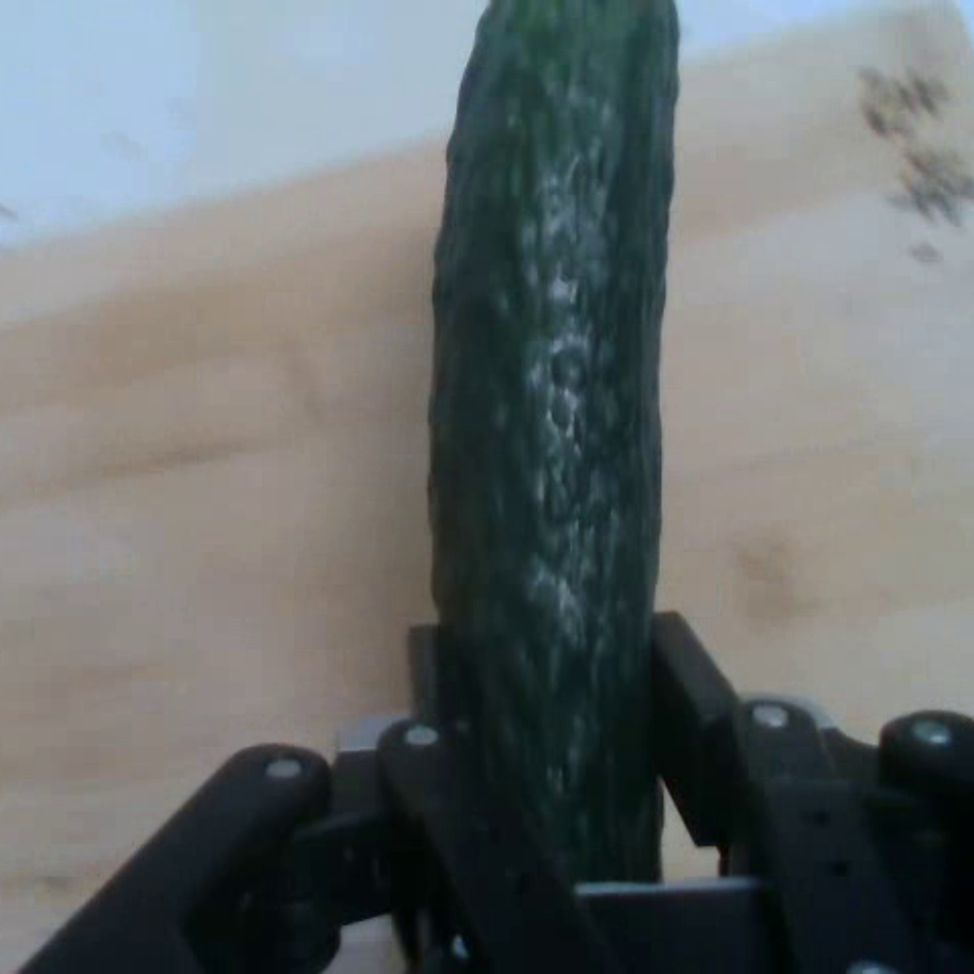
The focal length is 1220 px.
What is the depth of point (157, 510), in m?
0.308
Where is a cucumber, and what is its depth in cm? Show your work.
Position in the image: (554, 234)
Endpoints: (430, 436), (659, 441)
Apparent span = sqrt((659 - 430)^2 + (441 - 436)^2) = 229 px
True span ≈ 3.3 cm
Depth = focal length * true span / apparent span = 1220 * 3.3 / 229 = 17.6 cm
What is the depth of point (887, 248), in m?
0.290
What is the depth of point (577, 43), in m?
0.181
